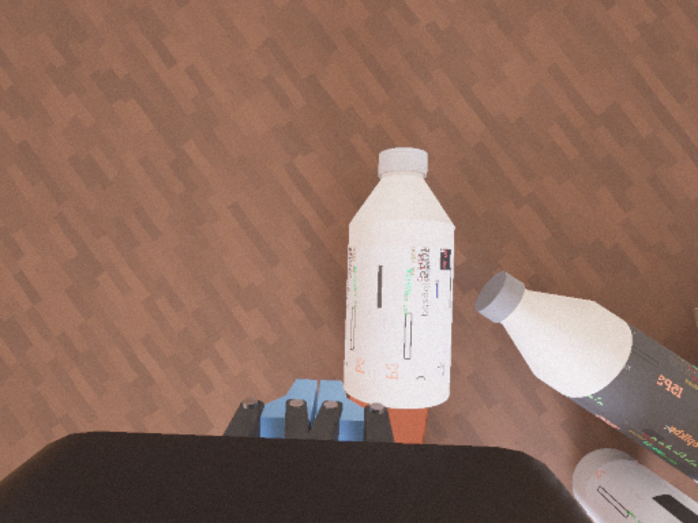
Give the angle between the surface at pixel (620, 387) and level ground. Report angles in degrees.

18

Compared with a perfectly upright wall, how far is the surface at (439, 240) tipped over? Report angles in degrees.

53

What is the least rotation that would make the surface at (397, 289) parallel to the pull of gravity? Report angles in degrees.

83

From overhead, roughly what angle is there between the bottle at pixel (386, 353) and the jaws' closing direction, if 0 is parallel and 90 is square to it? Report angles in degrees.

89

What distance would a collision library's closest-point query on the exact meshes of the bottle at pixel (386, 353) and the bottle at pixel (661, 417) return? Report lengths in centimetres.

2

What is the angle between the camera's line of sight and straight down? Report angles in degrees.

2

